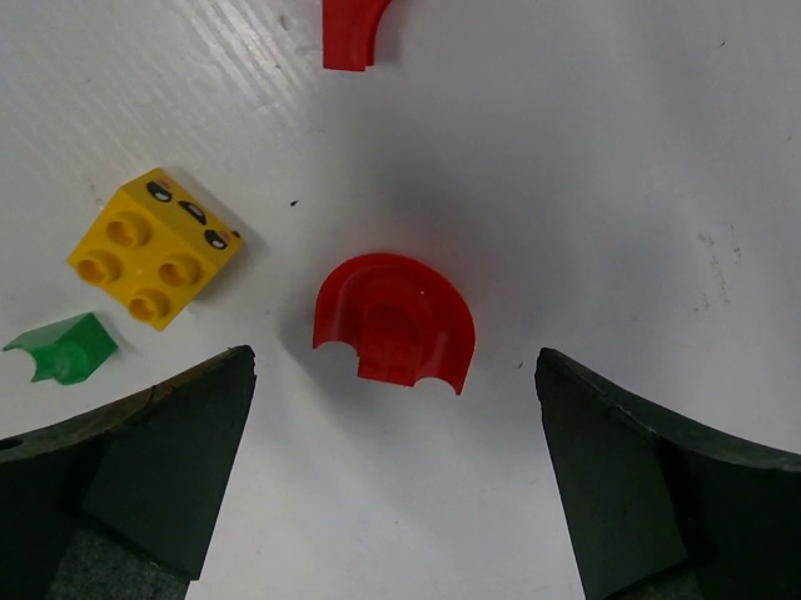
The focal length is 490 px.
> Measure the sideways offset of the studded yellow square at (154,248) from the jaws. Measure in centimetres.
6.3 cm to the left
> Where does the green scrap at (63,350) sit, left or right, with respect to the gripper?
left
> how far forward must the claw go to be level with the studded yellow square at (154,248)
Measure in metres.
~0.011 m
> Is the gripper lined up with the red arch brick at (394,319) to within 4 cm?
yes
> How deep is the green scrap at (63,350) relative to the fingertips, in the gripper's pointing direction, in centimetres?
~0.5 cm
